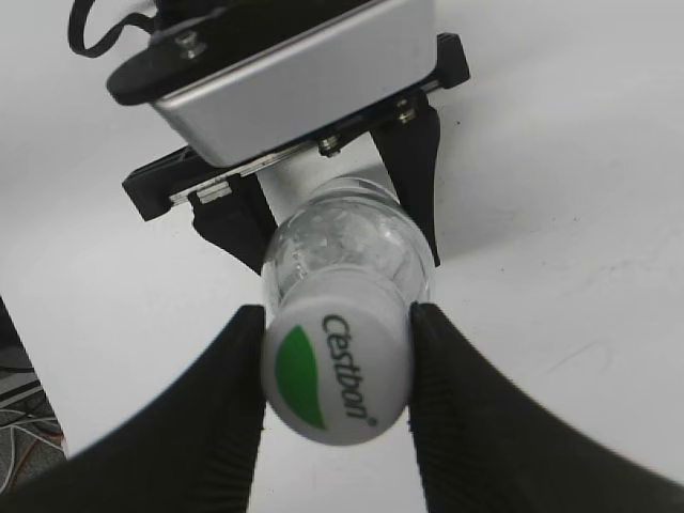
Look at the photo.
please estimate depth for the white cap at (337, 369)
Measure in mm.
The depth is 97 millimeters.
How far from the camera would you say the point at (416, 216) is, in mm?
Roughly 219 millimeters from the viewpoint.
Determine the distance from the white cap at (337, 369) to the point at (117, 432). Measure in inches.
Close to 1.5 inches.
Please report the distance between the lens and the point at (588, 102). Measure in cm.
25.5 centimeters or so.
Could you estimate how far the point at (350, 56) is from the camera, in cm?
Roughly 12.1 centimeters from the viewpoint.
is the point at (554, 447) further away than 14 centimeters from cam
No.
